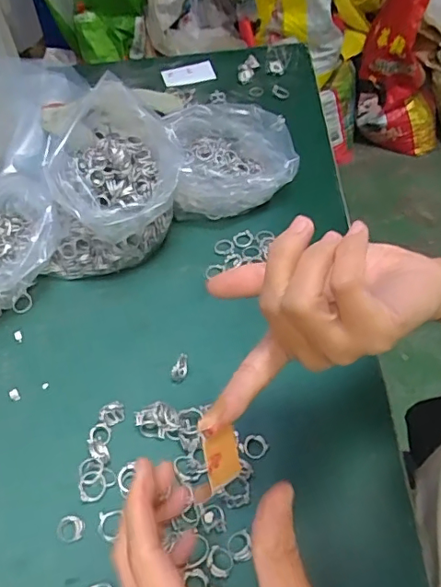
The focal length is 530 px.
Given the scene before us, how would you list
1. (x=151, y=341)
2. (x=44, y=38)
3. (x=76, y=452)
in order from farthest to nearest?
(x=44, y=38) > (x=151, y=341) > (x=76, y=452)

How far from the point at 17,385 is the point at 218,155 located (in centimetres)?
32.7

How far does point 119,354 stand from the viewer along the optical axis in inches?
19.12

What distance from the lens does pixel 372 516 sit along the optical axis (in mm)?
377

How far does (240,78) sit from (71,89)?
0.807ft

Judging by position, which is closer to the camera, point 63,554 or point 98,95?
point 63,554

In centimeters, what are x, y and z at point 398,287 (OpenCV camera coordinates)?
(8.5, -0.3, 25.5)

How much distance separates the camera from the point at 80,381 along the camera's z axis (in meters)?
0.472

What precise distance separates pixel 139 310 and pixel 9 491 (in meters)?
0.195

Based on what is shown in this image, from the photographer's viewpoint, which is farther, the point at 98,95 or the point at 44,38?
the point at 44,38

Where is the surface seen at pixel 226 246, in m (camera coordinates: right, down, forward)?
(0.007, -0.050, 0.562)

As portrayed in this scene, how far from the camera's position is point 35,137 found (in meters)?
0.668

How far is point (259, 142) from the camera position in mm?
613

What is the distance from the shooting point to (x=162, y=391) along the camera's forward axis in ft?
1.504

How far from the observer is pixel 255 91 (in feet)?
2.488

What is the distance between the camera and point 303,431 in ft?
1.297

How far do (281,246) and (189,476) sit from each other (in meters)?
0.236

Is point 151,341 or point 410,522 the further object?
point 151,341

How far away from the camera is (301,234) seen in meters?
0.245

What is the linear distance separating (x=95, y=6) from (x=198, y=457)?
1588 mm

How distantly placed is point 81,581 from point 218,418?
21.7 cm

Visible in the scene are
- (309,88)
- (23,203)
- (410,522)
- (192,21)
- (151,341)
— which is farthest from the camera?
(192,21)

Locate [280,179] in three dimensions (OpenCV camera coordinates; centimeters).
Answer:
(6.4, -12.2, 57.1)
